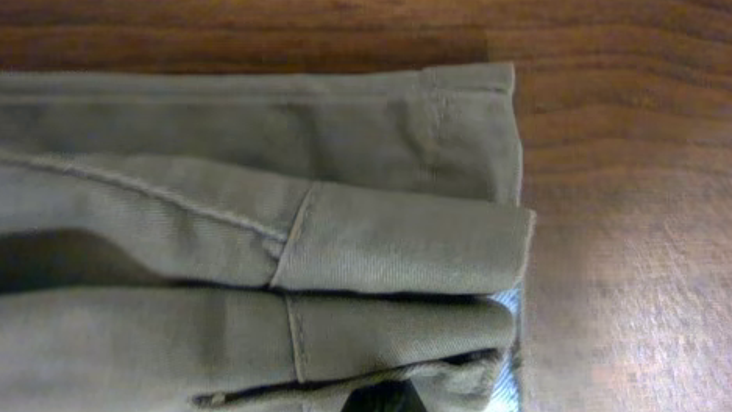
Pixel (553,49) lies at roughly 4.4 in from the camera.
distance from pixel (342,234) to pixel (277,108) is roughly 1.2 in
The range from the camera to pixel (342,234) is 4.1 in.
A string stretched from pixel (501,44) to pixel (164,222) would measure 3.1 in.
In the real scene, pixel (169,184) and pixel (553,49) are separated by 3.4 in, point to point.
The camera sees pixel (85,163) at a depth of 4.0 in.
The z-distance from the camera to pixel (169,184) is 4.0 in.
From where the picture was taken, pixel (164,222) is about 4.1 in away.
